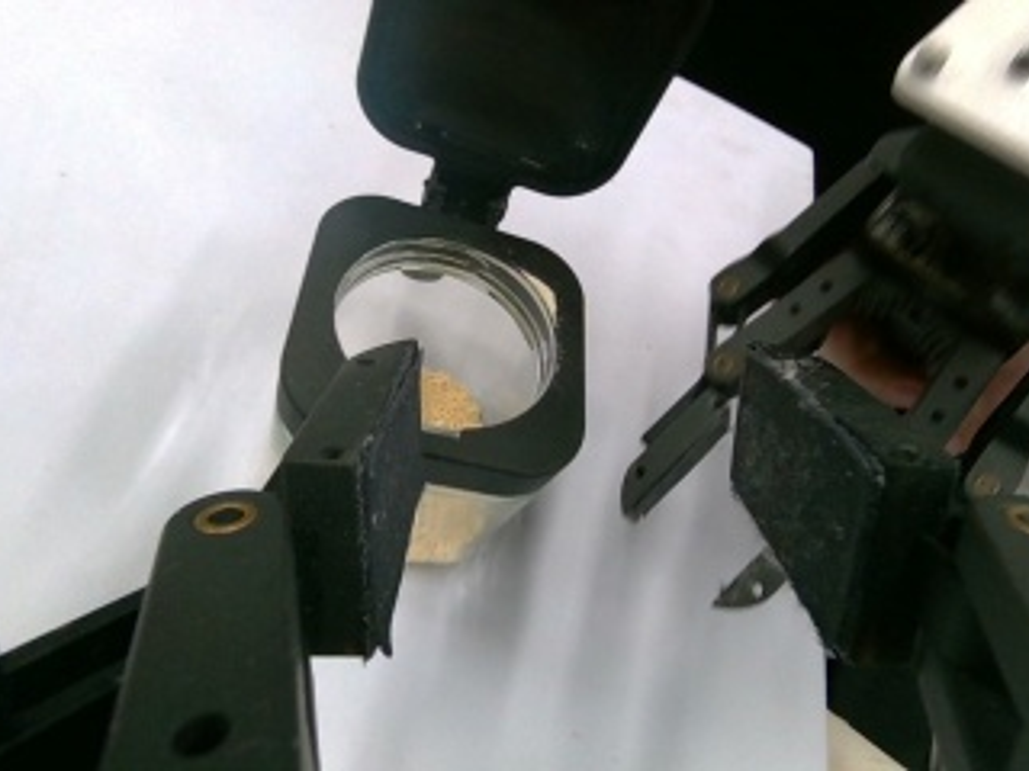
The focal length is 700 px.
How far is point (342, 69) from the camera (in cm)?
32.8
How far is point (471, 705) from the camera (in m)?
0.21
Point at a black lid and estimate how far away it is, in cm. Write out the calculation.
Pixel: (512, 88)
Edges: (361, 97), (657, 97)
Span in pixels = 657 - 361 = 296 px
True span ~ 7.5 cm
Distance = focal length * true span / span in pixels = 700 * 7.5 / 296 = 17.7 cm
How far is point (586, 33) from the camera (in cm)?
16.5
